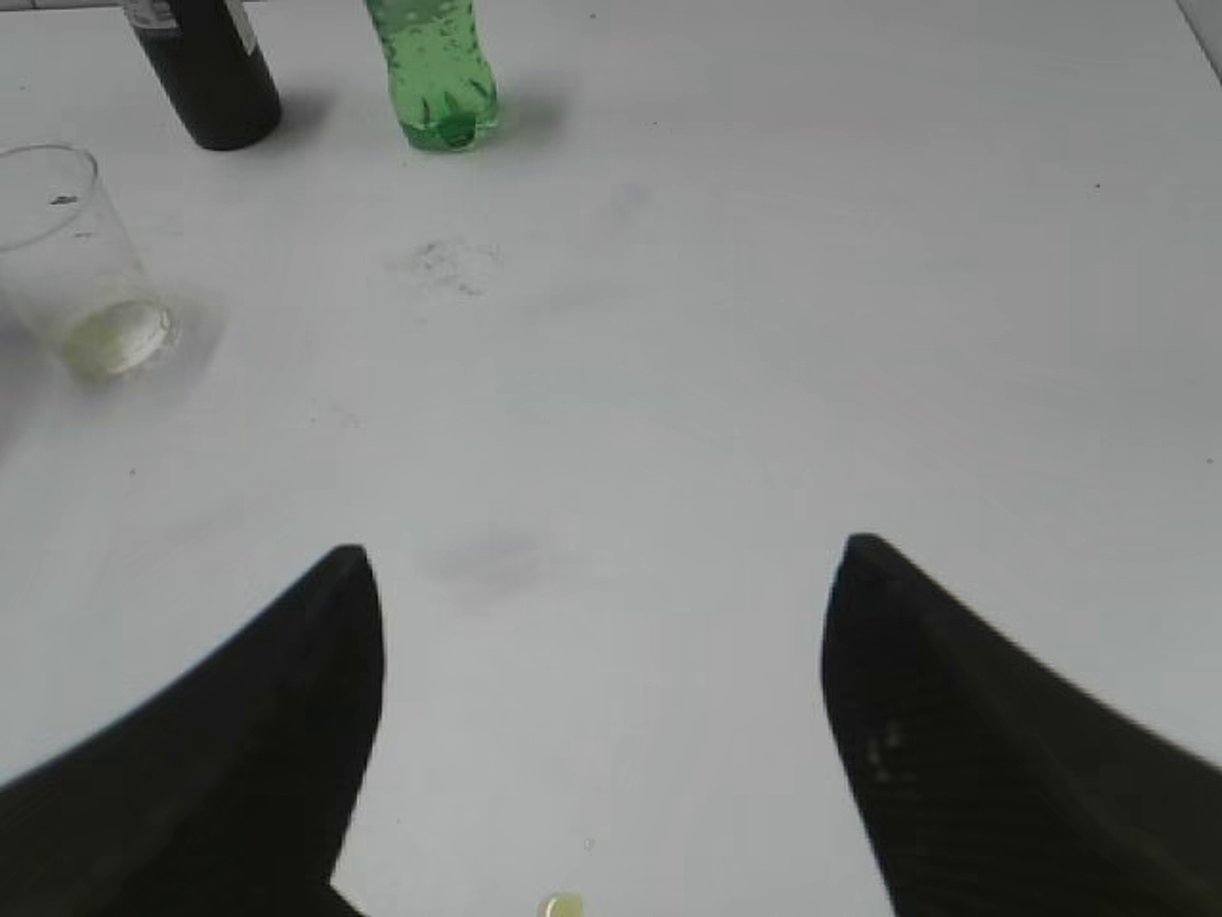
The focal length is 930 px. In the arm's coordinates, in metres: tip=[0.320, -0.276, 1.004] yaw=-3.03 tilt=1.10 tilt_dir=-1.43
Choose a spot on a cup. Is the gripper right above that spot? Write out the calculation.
Cup: at (77, 268)
Going straight down, the gripper lands: below the image
Offset right in the image ≈ -0.234 m
Offset up in the image ≈ 0.258 m
Image right, in the arm's axes = (cos(yaw), sin(yaw)) = (cos(-3.03), sin(-3.03)) = (-0.994, -0.111)
Image up, in the arm's axes = (-sin(yaw), cos(yaw)) = (0.111, -0.994)
Move = offset right × image right + offset up × image up = -0.234 × (-0.994, -0.111) + 0.258 × (0.111, -0.994) = (0.261, -0.230) m
Goal = tip + move = (0.320, -0.276) + (0.261, -0.230) = (0.581, -0.506) m
Length of the move = √(0.261² + (-0.230)²) = 0.348 m
Lined up (within 0.02 m)? 0.348 ≥ 0.02, so no
